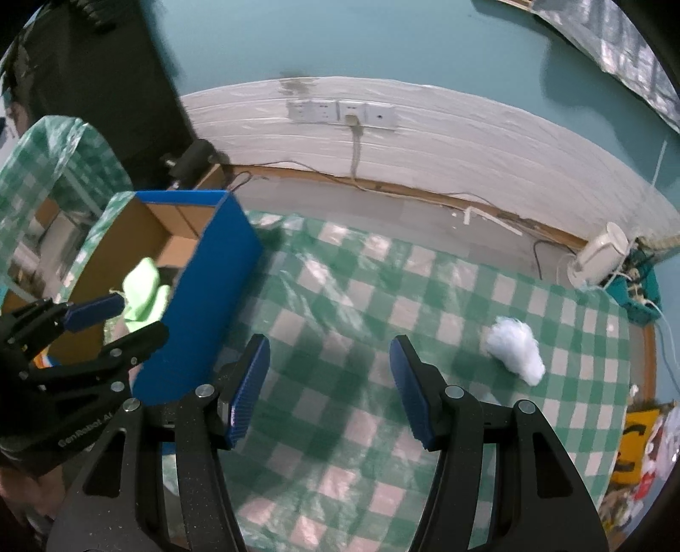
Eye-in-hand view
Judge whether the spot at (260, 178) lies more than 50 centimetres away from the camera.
Yes.
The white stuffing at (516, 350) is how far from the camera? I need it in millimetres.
223 millimetres.
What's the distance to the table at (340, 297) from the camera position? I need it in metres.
Close to 0.310 metres.
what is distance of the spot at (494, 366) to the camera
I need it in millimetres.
The depth is 255 millimetres.
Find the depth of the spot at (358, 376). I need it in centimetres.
Its depth is about 27.0 centimetres.
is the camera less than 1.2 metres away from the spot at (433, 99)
Yes.
